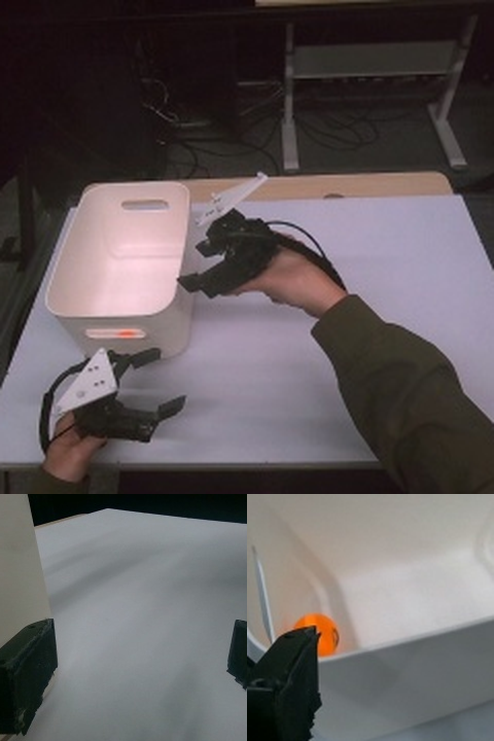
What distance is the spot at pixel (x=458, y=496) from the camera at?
32.1 cm
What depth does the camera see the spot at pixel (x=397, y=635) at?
31.7 cm
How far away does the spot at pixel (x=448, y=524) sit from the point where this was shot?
34.1 cm
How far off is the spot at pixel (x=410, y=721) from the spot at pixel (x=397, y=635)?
9.7 cm
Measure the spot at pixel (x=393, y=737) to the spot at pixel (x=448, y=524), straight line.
21.1 cm
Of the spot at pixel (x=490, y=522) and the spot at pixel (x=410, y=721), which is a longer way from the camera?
the spot at pixel (x=490, y=522)
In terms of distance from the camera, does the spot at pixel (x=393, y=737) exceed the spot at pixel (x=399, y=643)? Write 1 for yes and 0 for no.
1
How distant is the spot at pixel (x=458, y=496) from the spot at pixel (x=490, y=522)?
5.0 cm
